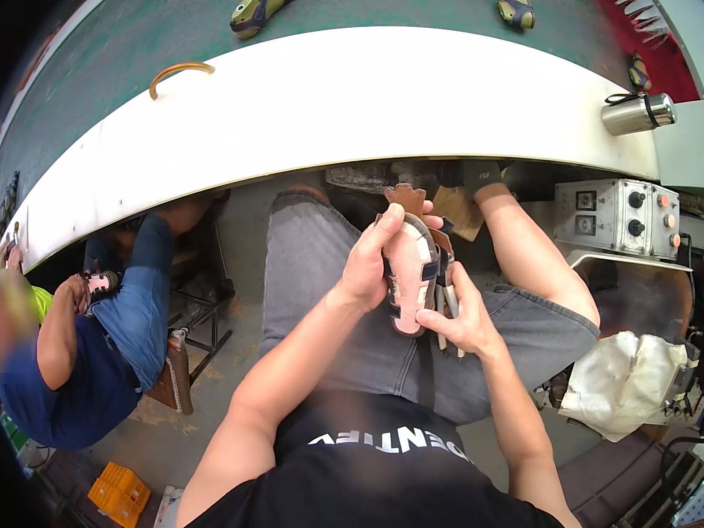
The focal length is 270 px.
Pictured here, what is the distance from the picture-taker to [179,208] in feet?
2.31

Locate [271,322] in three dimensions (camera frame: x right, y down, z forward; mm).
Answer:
(-139, 97, 437)

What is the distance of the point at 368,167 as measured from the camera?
3.226 feet

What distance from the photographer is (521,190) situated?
1063 millimetres

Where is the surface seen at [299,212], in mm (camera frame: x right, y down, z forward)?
(-88, -86, 441)

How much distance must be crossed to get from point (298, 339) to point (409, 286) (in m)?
0.15

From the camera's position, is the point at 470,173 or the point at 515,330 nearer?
the point at 515,330

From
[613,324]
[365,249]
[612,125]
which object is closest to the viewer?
[365,249]

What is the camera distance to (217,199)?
106.6 cm

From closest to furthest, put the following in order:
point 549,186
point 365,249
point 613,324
point 365,249, point 613,324, point 549,186

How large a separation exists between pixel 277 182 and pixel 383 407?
1037 millimetres

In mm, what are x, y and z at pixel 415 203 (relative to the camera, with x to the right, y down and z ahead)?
(70, -69, 294)

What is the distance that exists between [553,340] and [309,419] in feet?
1.26

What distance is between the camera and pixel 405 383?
366 millimetres

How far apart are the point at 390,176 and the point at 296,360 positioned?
33.29 inches

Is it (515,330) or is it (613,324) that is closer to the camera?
(515,330)

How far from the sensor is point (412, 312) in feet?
1.07

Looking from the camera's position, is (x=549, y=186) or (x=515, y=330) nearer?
(x=515, y=330)

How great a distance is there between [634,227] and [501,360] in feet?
1.71

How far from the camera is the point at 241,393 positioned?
31.0 cm

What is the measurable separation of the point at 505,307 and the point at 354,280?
28.8cm

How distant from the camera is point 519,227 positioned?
422mm

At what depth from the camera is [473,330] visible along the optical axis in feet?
1.00
